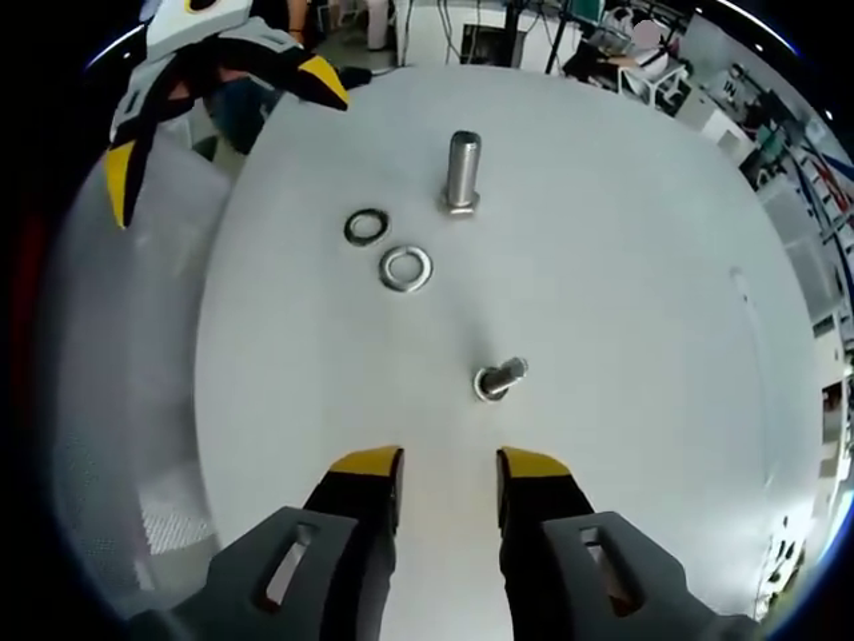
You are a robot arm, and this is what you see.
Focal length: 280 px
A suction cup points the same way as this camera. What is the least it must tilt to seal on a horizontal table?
20°
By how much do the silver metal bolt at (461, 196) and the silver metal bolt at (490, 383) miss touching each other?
110 millimetres
